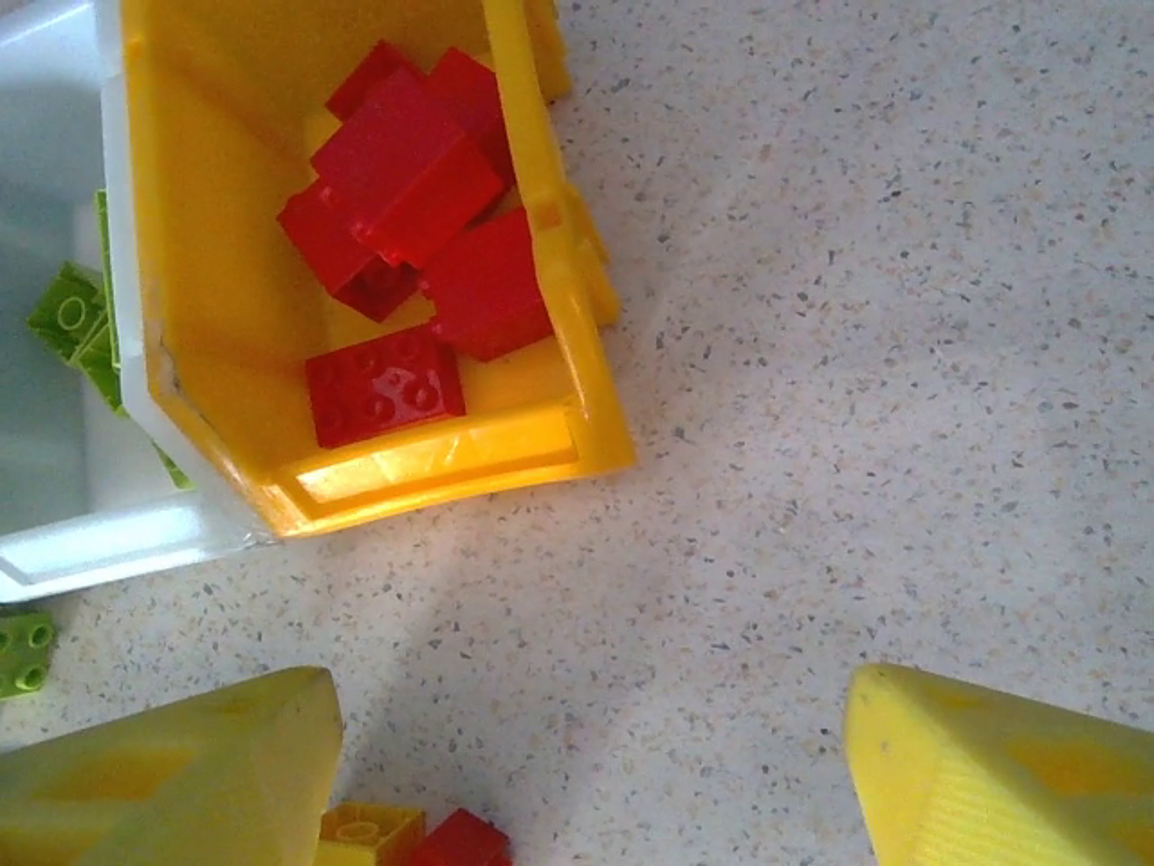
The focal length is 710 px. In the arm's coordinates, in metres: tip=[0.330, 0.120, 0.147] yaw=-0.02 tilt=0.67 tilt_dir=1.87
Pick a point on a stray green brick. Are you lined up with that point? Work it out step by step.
Stray green brick: at (22, 650)
Spot straight below the gripper: (696, 622)
Gap right in the image ~ -0.261 m
Gap up in the image ~ -0.013 m
Image right, in the arm's axes = (cos(yaw), sin(yaw)) = (cos(-0.02), sin(-0.02)) = (1.000, -0.020)
Image up, in the arm's axes = (-sin(yaw), cos(yaw)) = (0.020, 1.000)
Move = gap right * image right + gap up * image up = -0.261 * (1.000, -0.020) + (-0.013) * (0.020, 1.000) = (-0.261, -0.008) m
Goal = tip + move = (0.330, 0.120) + (-0.261, -0.008) = (0.069, 0.112) m
Distance to move = sqrt((-0.261)**2 + (-0.008)**2) = 0.261 m
Lined up (within 0.02 m)? 0.261 >= 0.02, so no
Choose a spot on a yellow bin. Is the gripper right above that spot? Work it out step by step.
Yellow bin: at (199, 183)
Spot straight below the gripper: (696, 622)
Gap right in the image ~ -0.138 m
Gap up in the image ~ 0.134 m
Image right, in the arm's axes = (cos(yaw), sin(yaw)) = (cos(-0.02), sin(-0.02)) = (1.000, -0.020)
Image up, in the arm's axes = (-sin(yaw), cos(yaw)) = (0.020, 1.000)
Move = gap right * image right + gap up * image up = -0.138 * (1.000, -0.020) + 0.134 * (0.020, 1.000) = (-0.135, 0.137) m
Goal = tip + move = (0.330, 0.120) + (-0.135, 0.137) = (0.195, 0.257) m
Distance to move = sqrt((-0.135)**2 + 0.137**2) = 0.192 m
Lined up (within 0.02 m)? 0.192 >= 0.02, so no
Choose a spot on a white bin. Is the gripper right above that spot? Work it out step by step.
White bin: at (109, 543)
Spot straight below the gripper: (696, 622)
Gap right in the image ~ -0.191 m
Gap up in the image ~ 0.026 m
Image right, in the arm's axes = (cos(yaw), sin(yaw)) = (cos(-0.02), sin(-0.02)) = (1.000, -0.020)
Image up, in the arm's axes = (-sin(yaw), cos(yaw)) = (0.020, 1.000)
Move = gap right * image right + gap up * image up = -0.191 * (1.000, -0.020) + 0.026 * (0.020, 1.000) = (-0.190, 0.030) m
Goal = tip + move = (0.330, 0.120) + (-0.190, 0.030) = (0.140, 0.150) m
Distance to move = sqrt((-0.190)**2 + 0.030**2) = 0.192 m
Lined up (within 0.02 m)? 0.192 >= 0.02, so no
